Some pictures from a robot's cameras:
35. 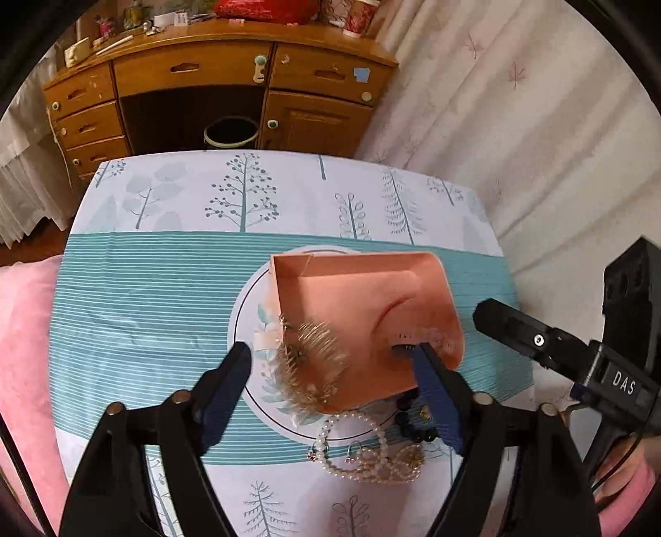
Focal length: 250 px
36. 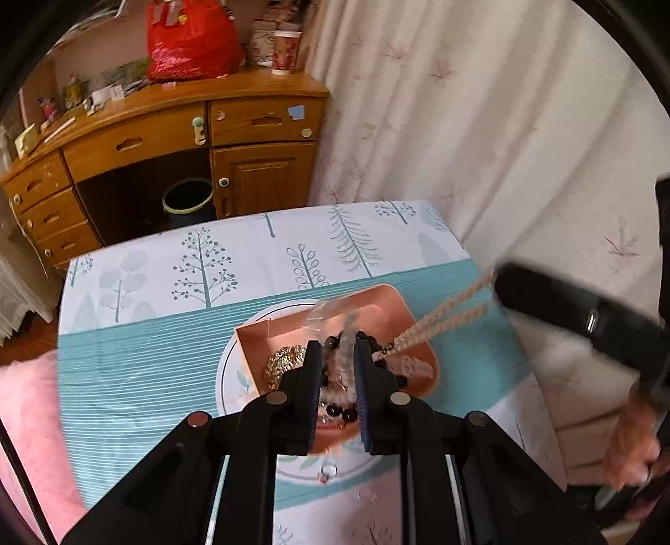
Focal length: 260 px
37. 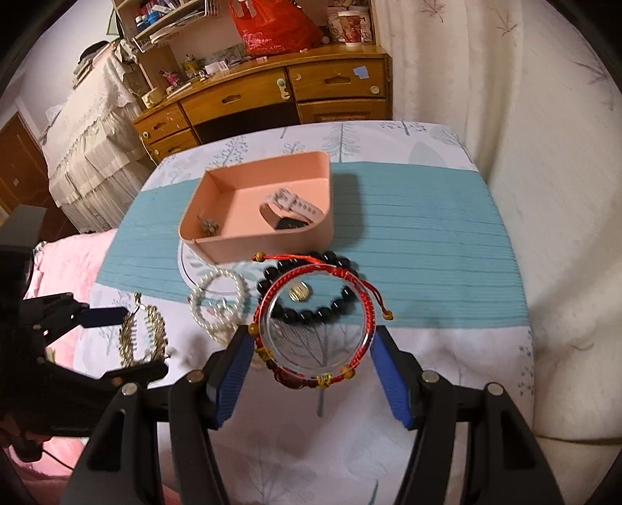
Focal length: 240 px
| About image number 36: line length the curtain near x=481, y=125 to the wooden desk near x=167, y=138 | 75.3cm |
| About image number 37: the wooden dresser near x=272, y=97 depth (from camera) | 71.7cm |
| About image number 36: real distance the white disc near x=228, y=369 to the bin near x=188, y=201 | 96.7cm |
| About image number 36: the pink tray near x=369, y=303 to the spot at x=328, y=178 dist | 56.4cm |
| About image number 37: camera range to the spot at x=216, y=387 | 7.0cm |
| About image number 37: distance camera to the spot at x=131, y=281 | 29.0cm |
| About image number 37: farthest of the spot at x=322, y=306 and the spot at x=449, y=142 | the spot at x=449, y=142 |
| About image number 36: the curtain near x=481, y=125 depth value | 31.7cm |
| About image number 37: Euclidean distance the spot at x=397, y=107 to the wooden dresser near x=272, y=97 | 45.9cm |
